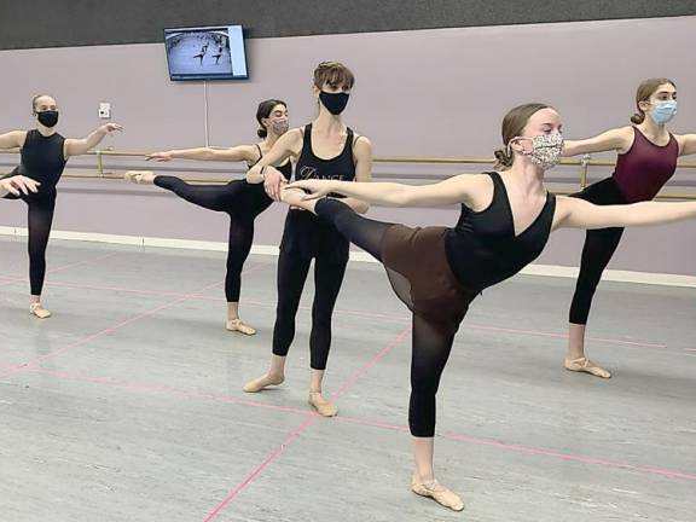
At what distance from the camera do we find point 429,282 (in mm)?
2200

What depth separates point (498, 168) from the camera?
2282 mm

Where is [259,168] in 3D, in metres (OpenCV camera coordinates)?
(-0.38, -0.40, 3.02)

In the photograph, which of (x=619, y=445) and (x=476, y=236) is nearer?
(x=476, y=236)

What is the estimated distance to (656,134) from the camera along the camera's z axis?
3.32 meters

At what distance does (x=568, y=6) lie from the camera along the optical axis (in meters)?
5.50

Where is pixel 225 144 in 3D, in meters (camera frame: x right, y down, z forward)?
(-1.18, -1.12, 6.73)

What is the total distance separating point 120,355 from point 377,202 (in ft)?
7.25

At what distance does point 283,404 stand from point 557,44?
383 cm

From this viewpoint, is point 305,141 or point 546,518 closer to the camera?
point 546,518

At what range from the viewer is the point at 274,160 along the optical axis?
2972mm

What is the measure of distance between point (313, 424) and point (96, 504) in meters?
0.97

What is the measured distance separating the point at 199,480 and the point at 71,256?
4.55 meters

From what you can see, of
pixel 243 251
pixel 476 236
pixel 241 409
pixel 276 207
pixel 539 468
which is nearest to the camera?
pixel 476 236

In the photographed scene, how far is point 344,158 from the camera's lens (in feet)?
9.27

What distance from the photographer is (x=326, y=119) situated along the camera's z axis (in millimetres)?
2848

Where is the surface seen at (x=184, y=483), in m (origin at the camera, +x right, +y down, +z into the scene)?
(-0.59, 0.80, 2.51)

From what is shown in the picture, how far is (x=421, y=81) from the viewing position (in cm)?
600

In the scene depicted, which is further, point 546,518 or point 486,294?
point 486,294

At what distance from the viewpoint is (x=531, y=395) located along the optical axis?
3373mm

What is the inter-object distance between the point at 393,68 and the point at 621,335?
299cm

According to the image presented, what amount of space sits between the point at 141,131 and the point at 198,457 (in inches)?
196

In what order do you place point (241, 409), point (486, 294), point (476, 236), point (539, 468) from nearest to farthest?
point (476, 236)
point (539, 468)
point (241, 409)
point (486, 294)
